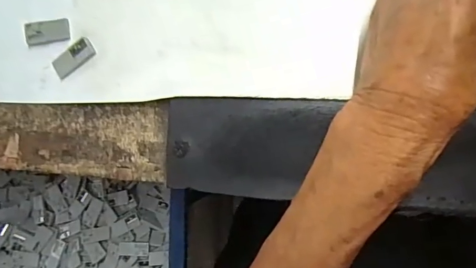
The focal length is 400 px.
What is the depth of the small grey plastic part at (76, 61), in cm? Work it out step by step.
Endpoints: (56, 71), (91, 43)
True size ~ 2.9 cm
Size in the image = sqrt((91 - 56)**2 + (71 - 43)**2) = 45 px
Depth = focal length * true size / size in the image = 400 * 2.9 / 45 = 25.8 cm
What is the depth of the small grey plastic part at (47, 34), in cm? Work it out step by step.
Endpoints: (25, 35), (69, 28)
True size ~ 2.9 cm
Size in the image = sqrt((69 - 25)**2 + (35 - 28)**2) = 45 px
Depth = focal length * true size / size in the image = 400 * 2.9 / 45 = 25.8 cm
